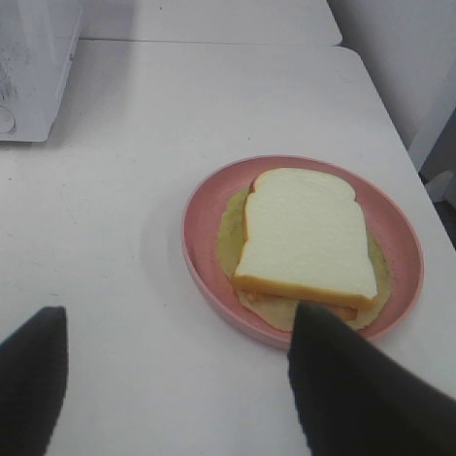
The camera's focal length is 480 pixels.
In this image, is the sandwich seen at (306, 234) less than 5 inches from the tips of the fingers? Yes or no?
No
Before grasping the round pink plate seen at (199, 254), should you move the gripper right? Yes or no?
Yes
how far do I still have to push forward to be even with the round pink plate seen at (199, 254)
28.6 centimetres
